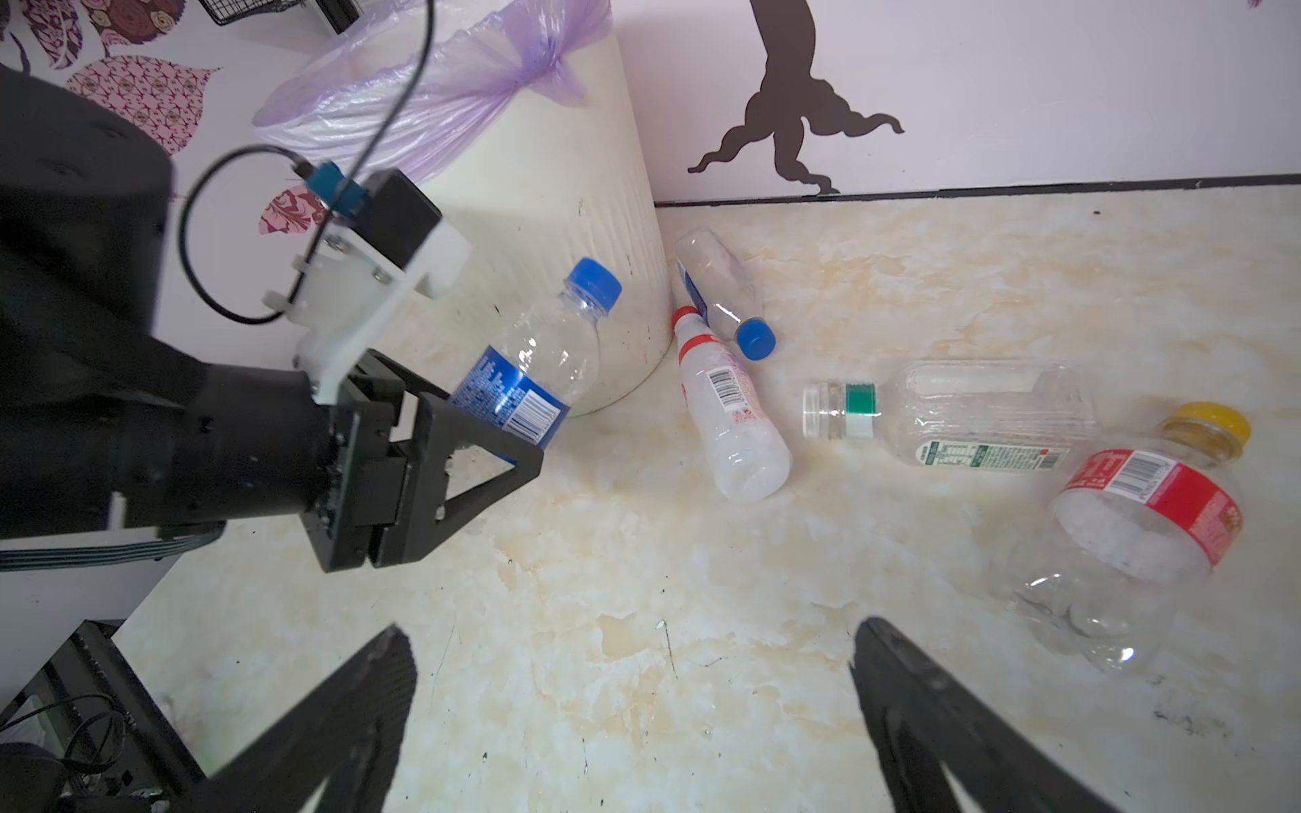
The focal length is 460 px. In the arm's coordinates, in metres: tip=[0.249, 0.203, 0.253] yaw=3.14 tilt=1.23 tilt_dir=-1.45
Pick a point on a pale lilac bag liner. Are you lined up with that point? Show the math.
Pale lilac bag liner: pixel (436, 91)
Where the gripper would land, going straight down: (763, 764)
Gap right in the picture: about -0.082 m
Gap up in the picture: about 0.238 m
Picture right, in the arm's axes = (cos(yaw), sin(yaw)) = (cos(3.14), sin(3.14)) = (-1.000, 0.002)
Picture up, in the arm's axes = (-sin(yaw), cos(yaw)) = (-0.002, -1.000)
Move = gap right * picture right + gap up * picture up = -0.082 * (-1.000, 0.002) + 0.238 * (-0.002, -1.000) = (0.082, -0.238) m
Goal = tip + move = (0.249, 0.203) + (0.082, -0.238) = (0.331, -0.035) m
Distance to move = sqrt(0.082^2 + (-0.238)^2) = 0.252 m
Lined up (within 0.02 m)? 0.252 >= 0.02, so no
